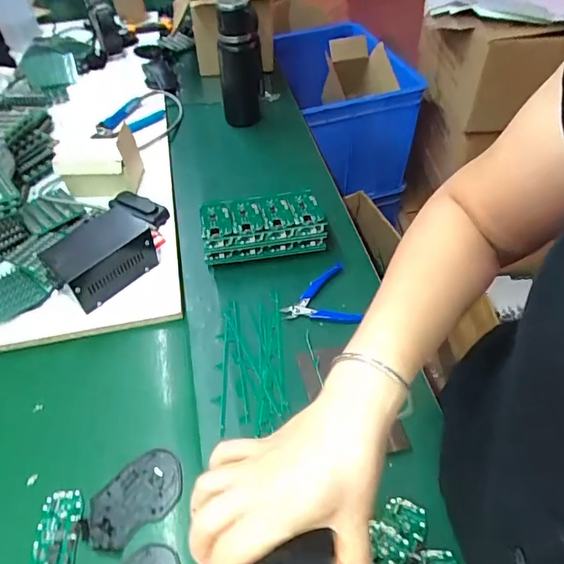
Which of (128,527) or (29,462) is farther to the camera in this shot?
(29,462)

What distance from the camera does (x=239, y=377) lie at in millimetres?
585

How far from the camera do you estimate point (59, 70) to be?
1048mm

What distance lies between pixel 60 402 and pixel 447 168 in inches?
51.34

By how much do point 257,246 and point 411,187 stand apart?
1.000 m

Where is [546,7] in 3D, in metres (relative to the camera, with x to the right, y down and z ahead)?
(0.622, -0.646, 1.074)

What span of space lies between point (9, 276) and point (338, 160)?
96.1cm

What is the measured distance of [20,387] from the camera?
70.6 centimetres

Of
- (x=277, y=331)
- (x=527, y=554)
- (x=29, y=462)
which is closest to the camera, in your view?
(x=527, y=554)

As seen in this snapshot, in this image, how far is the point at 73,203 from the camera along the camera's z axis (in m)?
0.731

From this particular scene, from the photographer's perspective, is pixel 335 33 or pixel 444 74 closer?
pixel 444 74

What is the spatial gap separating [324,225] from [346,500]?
1.542 feet

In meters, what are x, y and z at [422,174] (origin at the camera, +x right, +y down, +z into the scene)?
(0.467, -0.357, 1.515)

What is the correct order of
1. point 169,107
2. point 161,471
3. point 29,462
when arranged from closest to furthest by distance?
1. point 161,471
2. point 29,462
3. point 169,107

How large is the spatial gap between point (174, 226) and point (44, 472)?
445mm

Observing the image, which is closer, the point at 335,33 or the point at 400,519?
the point at 400,519

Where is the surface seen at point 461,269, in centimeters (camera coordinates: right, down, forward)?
(12.8, -0.9, 32.6)

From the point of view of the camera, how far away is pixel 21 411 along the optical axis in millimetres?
713

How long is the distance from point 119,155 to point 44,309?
268 mm

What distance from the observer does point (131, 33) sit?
115.8cm

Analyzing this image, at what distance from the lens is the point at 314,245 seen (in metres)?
0.706

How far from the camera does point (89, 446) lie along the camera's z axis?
2.508 feet

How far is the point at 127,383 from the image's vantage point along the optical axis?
775mm
